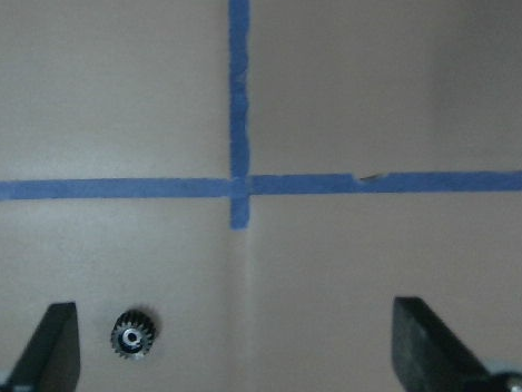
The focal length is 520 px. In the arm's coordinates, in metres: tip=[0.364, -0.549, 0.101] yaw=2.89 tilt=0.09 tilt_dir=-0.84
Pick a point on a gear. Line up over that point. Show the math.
Gear: pixel (133, 335)
Spot straight below the gripper: (232, 227)
Error right in the picture ≈ -0.052 m
Error up in the picture ≈ -0.057 m
Picture right, in the arm's axes = (cos(yaw), sin(yaw)) = (cos(2.89), sin(2.89)) = (-0.969, 0.249)
Picture up, in the arm's axes = (-sin(yaw), cos(yaw)) = (-0.249, -0.969)
Move = error right · picture right + error up · picture up = -0.052 · (-0.969, 0.249) + (-0.057) · (-0.249, -0.969) = (0.065, 0.042) m
Target = tip + move = (0.364, -0.549) + (0.065, 0.042) = (0.429, -0.507) m
Distance to move = √(0.065² + 0.042²) = 0.077 m
Lined up to begin with (within 0.02 m)? 0.077 ≥ 0.02, so no
